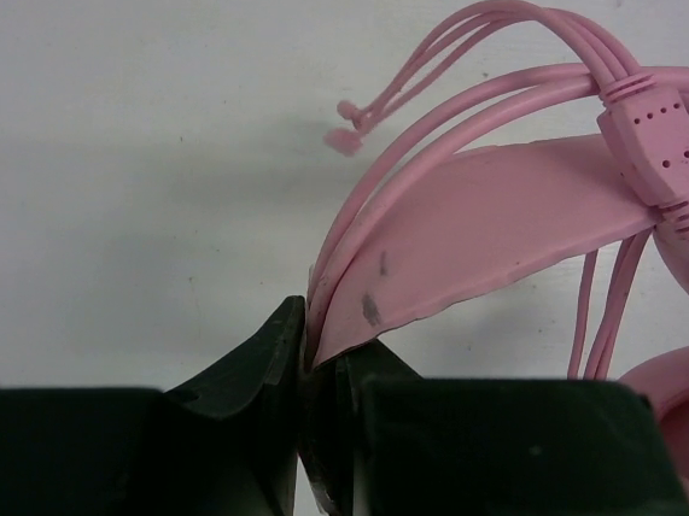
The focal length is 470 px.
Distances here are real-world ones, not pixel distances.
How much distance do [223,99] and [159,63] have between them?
0.154 ft

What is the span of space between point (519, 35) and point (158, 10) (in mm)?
233

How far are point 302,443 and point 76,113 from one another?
0.287 meters

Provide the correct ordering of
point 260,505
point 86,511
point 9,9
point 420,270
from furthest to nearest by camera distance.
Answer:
point 9,9 → point 420,270 → point 260,505 → point 86,511

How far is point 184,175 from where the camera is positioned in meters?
0.308

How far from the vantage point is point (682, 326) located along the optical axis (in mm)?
326

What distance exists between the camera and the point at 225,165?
0.308 meters

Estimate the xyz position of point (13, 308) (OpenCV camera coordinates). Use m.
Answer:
(-0.224, 0.034, 0.313)

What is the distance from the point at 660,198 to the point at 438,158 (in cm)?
4.8

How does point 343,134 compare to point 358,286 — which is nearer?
point 358,286

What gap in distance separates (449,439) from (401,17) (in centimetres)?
31.9

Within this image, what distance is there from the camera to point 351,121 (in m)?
0.307

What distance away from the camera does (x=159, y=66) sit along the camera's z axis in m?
0.300

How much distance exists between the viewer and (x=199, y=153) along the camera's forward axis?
0.307 m

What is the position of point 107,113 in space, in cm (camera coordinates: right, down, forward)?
(-15.4, -9.4, 30.2)

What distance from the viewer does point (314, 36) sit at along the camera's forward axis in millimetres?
301

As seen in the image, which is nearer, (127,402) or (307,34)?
(127,402)

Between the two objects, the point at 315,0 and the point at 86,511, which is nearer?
the point at 86,511

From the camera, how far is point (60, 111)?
301 millimetres

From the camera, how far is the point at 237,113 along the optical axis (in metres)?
0.305

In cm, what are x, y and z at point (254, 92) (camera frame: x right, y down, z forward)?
(-5.9, -10.8, 30.4)

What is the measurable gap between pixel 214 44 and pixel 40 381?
25.6 centimetres

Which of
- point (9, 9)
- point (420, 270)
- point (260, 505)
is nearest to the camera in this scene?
point (260, 505)
